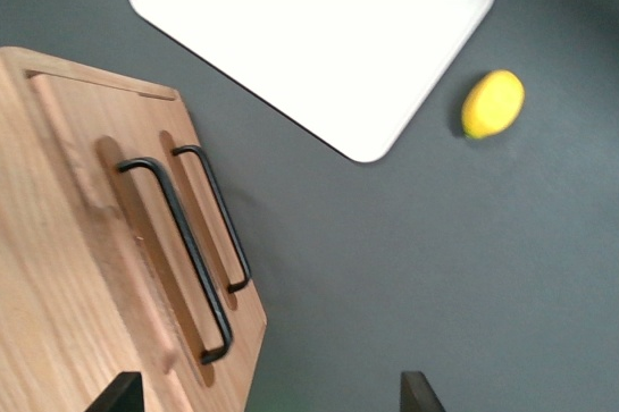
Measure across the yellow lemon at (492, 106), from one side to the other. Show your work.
True size ≈ 6.2 cm
Opposite edges: (473, 87), (510, 124)
Apparent size = √((510 − 473)² + (124 − 87)²) = 52 px
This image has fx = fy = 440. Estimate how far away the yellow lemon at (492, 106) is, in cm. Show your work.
Depth = focal length × true size / apparent size = 440 × 6.2 / 52 = 52.5 cm
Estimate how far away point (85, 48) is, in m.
0.561
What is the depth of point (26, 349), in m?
0.286
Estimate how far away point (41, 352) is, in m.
0.286
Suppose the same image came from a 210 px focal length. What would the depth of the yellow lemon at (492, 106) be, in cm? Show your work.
Depth = focal length × true size / apparent size = 210 × 6.2 / 52 = 25.0 cm
